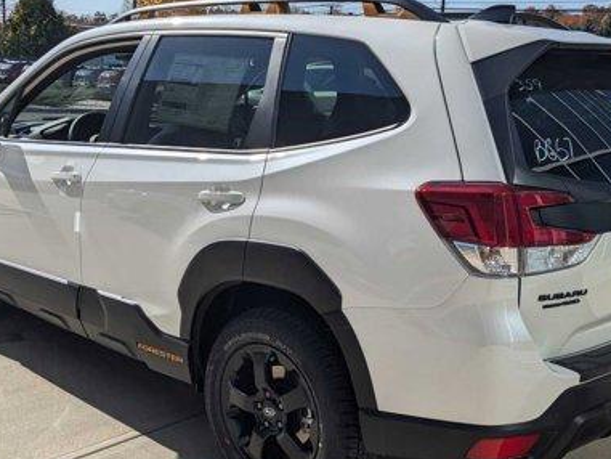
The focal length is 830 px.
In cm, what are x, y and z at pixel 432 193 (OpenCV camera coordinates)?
(38, -11, 247)

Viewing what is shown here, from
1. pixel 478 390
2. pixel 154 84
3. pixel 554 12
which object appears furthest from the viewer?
pixel 554 12

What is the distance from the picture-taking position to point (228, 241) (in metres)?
3.00

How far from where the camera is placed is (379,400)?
2.65 m

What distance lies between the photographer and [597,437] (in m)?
2.69

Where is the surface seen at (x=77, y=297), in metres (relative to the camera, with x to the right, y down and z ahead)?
(-1.03, 0.31, 3.78)

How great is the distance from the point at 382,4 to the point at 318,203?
0.81 metres

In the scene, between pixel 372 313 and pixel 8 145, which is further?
pixel 8 145

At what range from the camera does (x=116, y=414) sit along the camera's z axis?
3.91 metres

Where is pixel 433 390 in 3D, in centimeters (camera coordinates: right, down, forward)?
(39, 49, 252)

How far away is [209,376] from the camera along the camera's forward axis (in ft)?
10.6

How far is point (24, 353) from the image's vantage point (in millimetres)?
4609

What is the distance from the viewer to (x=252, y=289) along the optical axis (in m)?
3.10

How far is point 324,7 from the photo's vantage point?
326cm

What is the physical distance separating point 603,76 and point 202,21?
1611 millimetres

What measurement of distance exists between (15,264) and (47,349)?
749mm

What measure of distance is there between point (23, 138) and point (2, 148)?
0.41ft

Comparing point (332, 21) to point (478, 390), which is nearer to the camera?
point (478, 390)

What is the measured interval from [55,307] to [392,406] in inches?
77.0

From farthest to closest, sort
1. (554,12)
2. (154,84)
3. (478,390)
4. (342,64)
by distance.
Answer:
(554,12)
(154,84)
(342,64)
(478,390)

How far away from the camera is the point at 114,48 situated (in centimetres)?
380

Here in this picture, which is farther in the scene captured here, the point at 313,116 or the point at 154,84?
the point at 154,84

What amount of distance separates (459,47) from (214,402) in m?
1.62
